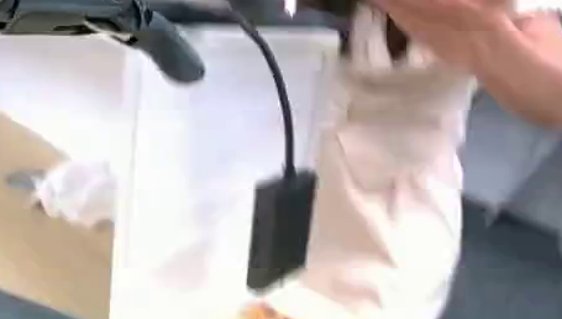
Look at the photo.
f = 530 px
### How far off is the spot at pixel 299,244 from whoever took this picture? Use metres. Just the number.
0.335

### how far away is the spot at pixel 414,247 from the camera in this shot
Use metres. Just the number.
0.736

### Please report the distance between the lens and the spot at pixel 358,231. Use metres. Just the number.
0.740

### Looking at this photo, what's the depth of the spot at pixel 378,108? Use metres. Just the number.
0.723

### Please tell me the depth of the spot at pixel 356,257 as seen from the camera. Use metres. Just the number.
0.747

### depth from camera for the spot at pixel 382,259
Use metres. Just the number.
0.732

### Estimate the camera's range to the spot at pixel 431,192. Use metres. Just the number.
0.750

